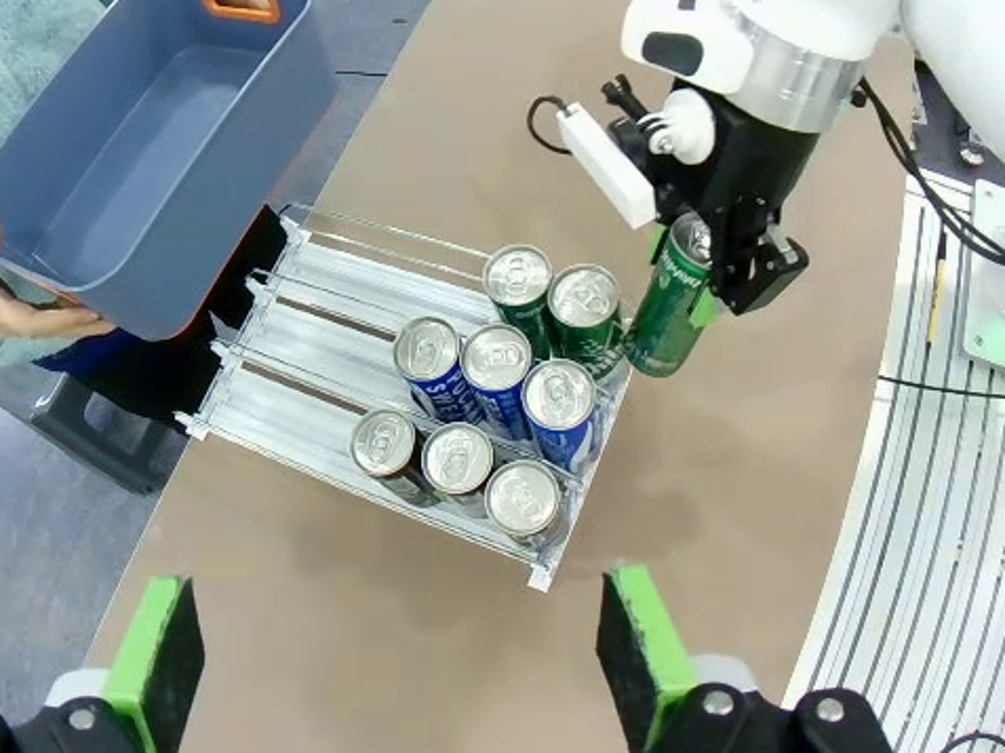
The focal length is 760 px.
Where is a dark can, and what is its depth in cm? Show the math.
Position in the image: (428, 342)
Edge pixels: (410, 382), (460, 366)
Span in the image = sqrt((460 - 410)^2 + (382 - 366)^2) = 52 px
Actual span: about 3.8 cm
Distance from the camera = focal length * actual span / span in the image = 760 * 3.8 / 52 = 55.5 cm
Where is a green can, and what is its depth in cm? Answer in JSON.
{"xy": [677, 306], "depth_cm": 49.3}
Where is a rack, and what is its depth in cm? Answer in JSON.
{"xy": [306, 365], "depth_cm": 72.8}
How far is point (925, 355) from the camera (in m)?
0.703
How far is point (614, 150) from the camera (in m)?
0.357
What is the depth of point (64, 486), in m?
1.806
